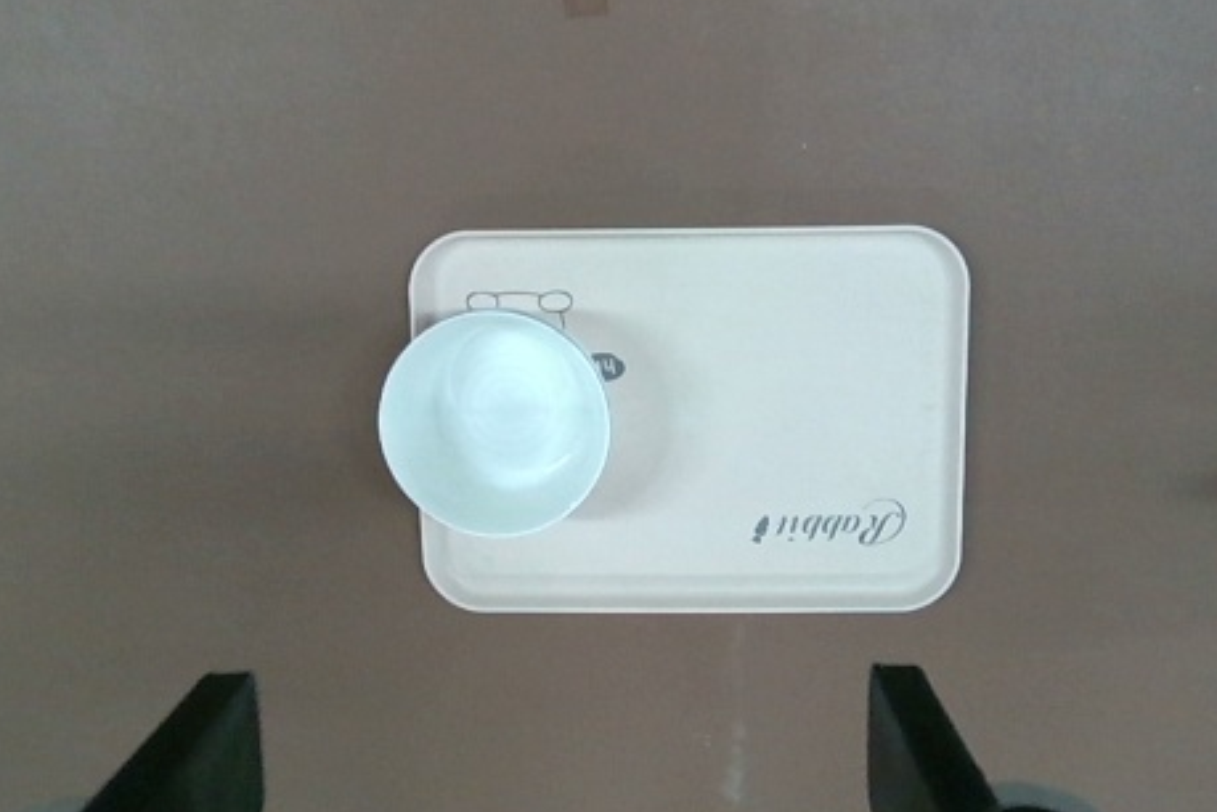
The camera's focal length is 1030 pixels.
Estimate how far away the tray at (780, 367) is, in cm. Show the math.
Real size: about 21.9 cm
Edges: (687, 231), (692, 611)
Size in pixels = sqrt((692 - 687)^2 + (611 - 231)^2) = 380 px
Distance from the camera = focal length * real size / size in pixels = 1030 * 21.9 / 380 = 59.4 cm
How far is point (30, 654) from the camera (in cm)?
61.7
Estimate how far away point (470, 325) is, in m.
0.542
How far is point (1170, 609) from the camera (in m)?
0.586
